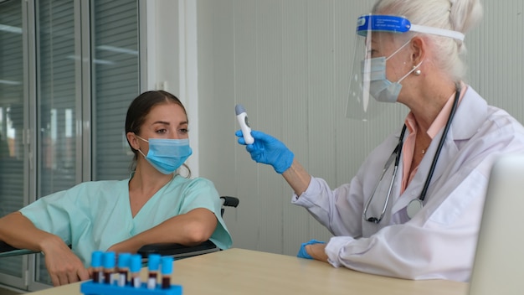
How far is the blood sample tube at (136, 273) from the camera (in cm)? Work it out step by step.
Opposite edges: (135, 253), (135, 288)
Actual size ~ 4.1 cm
Size in the image = 288 - 253 = 35 px
Focal length ~ 480 px
Depth = focal length * actual size / size in the image = 480 * 4.1 / 35 = 56.2 cm
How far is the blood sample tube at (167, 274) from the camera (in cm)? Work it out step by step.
Opposite edges: (167, 256), (166, 289)
Actual size ~ 3.9 cm
Size in the image = sqrt((167 - 166)**2 + (289 - 256)**2) = 33 px
Depth = focal length * actual size / size in the image = 480 * 3.9 / 33 = 56.7 cm
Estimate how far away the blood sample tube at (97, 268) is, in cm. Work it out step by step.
Opposite edges: (97, 250), (97, 283)
Actual size ~ 4.0 cm
Size in the image = 283 - 250 = 33 px
Depth = focal length * actual size / size in the image = 480 * 4.0 / 33 = 58.2 cm
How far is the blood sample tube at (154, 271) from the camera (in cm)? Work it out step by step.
Opposite edges: (155, 253), (151, 289)
Actual size ~ 4.2 cm
Size in the image = sqrt((155 - 151)**2 + (289 - 253)**2) = 36 px
Depth = focal length * actual size / size in the image = 480 * 4.2 / 36 = 56.0 cm
